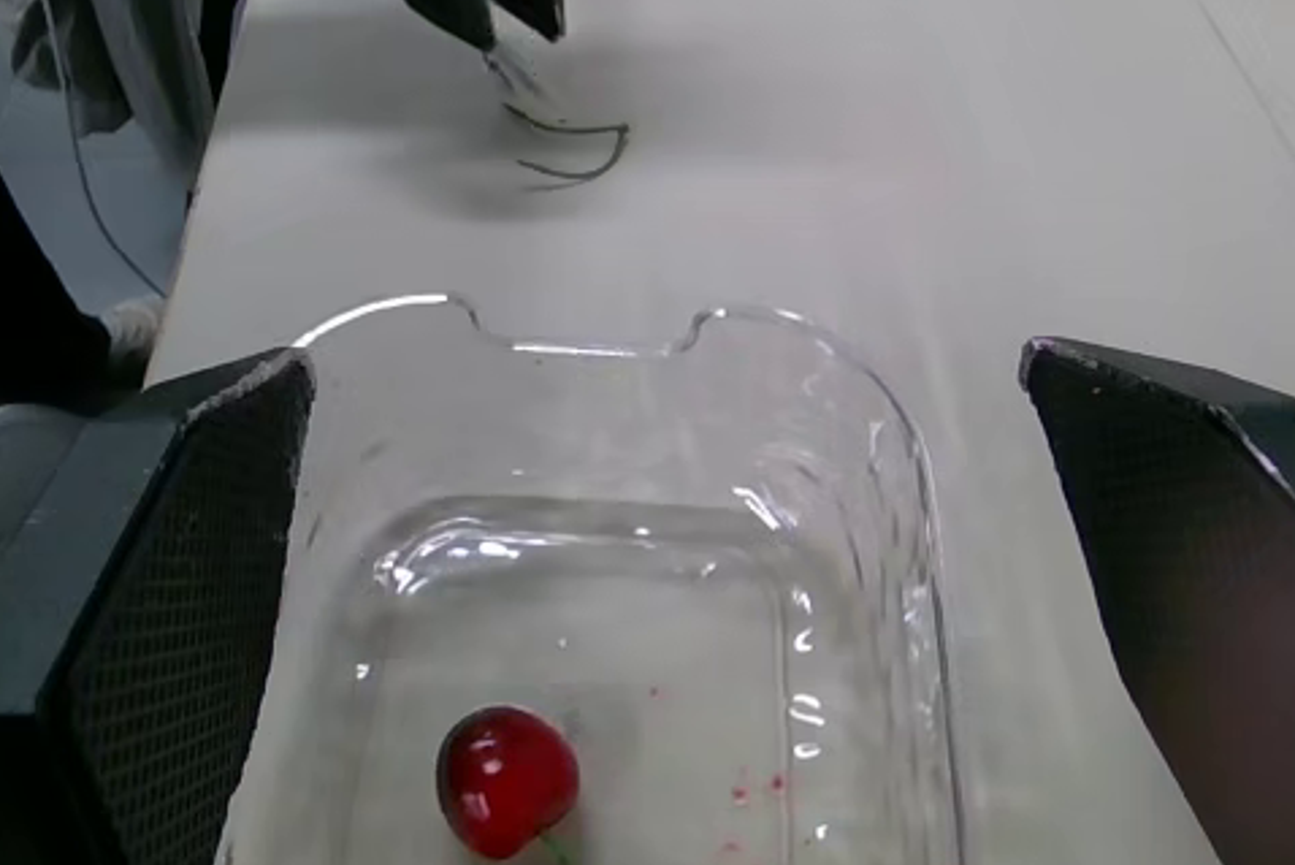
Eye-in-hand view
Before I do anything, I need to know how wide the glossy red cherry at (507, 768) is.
Looks like 3.0 cm.

